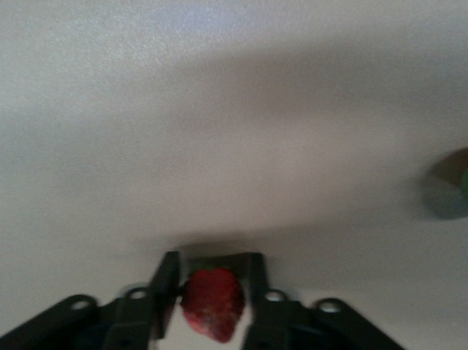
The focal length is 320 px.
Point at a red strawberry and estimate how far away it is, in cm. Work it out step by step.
Position in the image: (212, 301)
Opposite edges: (183, 288), (241, 313)
Size in pixels = sqrt((241 - 183)**2 + (313 - 288)**2) = 63 px
True size ~ 2.8 cm
Depth = focal length * true size / size in pixels = 320 * 2.8 / 63 = 14.2 cm
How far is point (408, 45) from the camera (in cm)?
11.7
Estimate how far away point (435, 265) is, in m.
0.146
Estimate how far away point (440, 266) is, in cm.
14.6
